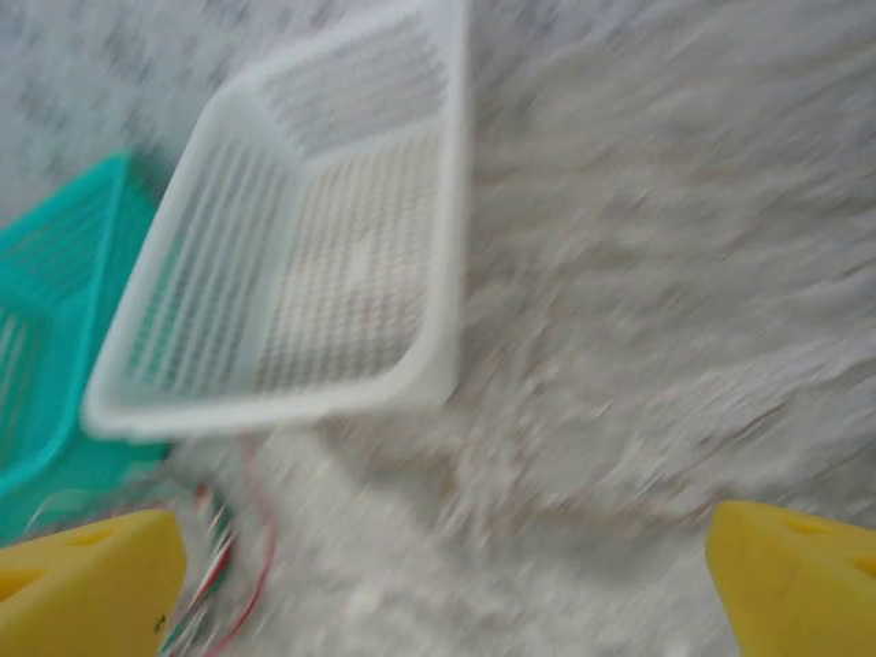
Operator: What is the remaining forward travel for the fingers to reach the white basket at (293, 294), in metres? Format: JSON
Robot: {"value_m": 0.365}
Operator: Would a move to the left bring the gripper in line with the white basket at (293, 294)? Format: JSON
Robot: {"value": true}
